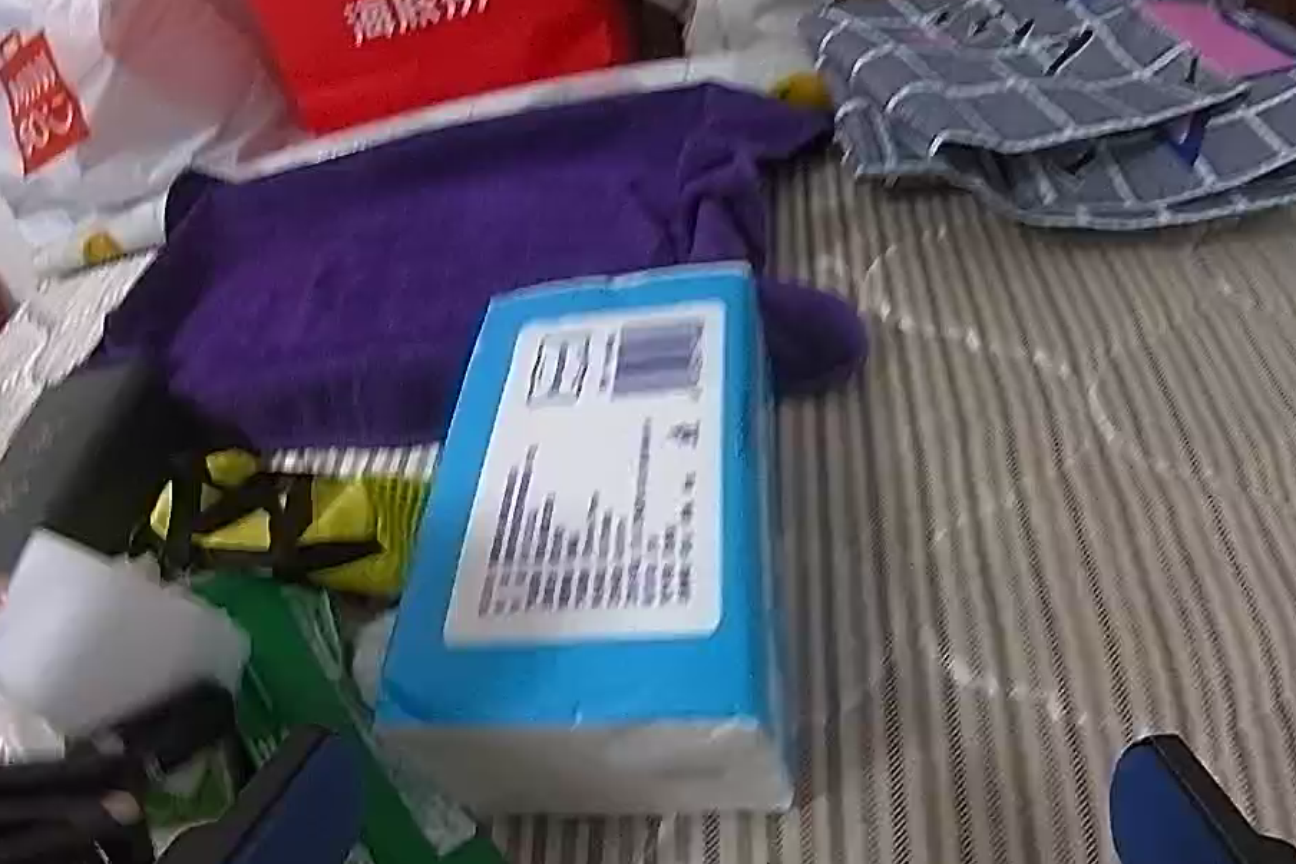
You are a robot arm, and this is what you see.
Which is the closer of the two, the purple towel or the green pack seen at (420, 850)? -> the green pack
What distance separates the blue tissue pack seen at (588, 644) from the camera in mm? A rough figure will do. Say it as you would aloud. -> one hundred eighty-six millimetres
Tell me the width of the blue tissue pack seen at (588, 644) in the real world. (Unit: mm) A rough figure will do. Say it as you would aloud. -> eighty-nine millimetres
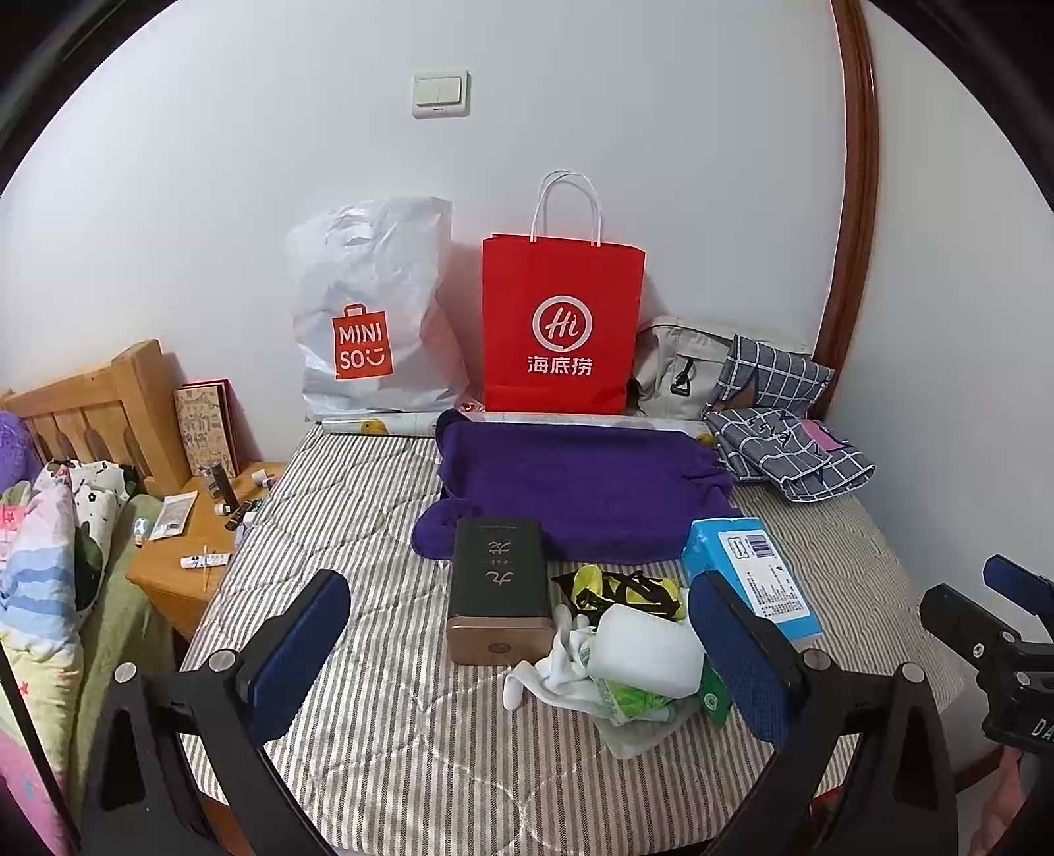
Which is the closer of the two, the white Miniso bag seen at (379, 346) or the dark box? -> the dark box
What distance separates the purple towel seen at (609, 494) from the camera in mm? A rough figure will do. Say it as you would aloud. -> four hundred ninety-one millimetres
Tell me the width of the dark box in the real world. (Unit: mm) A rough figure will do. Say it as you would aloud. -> seventy-six millimetres
